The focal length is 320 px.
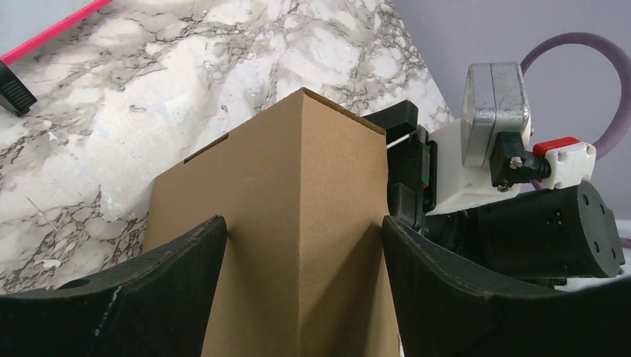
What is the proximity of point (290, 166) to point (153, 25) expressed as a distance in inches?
9.74

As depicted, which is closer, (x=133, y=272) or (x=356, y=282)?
(x=133, y=272)

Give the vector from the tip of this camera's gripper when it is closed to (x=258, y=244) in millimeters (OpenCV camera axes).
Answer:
(-18, 7, -16)

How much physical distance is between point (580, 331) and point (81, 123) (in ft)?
0.950

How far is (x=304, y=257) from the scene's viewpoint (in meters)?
0.116

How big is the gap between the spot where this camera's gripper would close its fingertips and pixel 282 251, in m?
0.029

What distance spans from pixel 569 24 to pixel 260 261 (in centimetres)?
65.0

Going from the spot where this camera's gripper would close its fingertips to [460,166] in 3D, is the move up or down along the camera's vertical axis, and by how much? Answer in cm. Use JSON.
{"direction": "up", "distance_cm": 2.8}

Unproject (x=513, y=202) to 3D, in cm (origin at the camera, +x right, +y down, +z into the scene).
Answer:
(12.6, 1.3, 20.7)

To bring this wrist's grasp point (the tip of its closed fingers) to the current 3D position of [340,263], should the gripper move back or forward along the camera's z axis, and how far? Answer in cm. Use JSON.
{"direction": "back", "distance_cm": 2.1}

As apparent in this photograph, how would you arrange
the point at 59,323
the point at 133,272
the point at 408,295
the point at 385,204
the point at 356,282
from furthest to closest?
the point at 385,204, the point at 356,282, the point at 408,295, the point at 133,272, the point at 59,323

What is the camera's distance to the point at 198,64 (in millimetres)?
307

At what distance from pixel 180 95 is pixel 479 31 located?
55.3 cm

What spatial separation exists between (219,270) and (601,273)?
20.0 centimetres

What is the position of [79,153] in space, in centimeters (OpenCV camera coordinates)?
(-17.2, -2.1, 22.9)

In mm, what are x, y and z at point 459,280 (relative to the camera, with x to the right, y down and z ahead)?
(33, 23, 76)

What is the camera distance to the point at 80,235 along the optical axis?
220 mm

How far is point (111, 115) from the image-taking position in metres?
0.248

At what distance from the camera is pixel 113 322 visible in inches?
2.59

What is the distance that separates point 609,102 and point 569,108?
54mm

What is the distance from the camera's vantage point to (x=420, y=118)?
581 millimetres

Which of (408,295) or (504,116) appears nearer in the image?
(408,295)

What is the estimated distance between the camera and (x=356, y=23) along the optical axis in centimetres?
50.6

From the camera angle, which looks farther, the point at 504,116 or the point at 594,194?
the point at 594,194

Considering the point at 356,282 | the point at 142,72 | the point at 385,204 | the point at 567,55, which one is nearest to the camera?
the point at 356,282

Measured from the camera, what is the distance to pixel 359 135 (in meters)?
0.154

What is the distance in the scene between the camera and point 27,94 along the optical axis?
0.644ft
